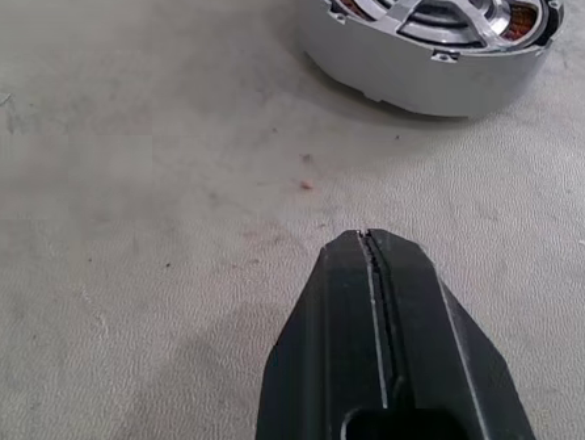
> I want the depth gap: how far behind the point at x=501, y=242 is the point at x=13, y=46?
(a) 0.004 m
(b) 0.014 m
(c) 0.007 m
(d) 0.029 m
(d) 0.029 m
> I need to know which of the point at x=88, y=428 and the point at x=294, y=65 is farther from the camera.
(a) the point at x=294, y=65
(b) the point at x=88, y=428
(a) the point at x=294, y=65
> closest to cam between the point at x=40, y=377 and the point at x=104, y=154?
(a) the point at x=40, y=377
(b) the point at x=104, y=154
(a) the point at x=40, y=377
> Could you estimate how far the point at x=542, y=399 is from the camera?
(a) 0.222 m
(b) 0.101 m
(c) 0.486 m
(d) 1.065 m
(b) 0.101 m
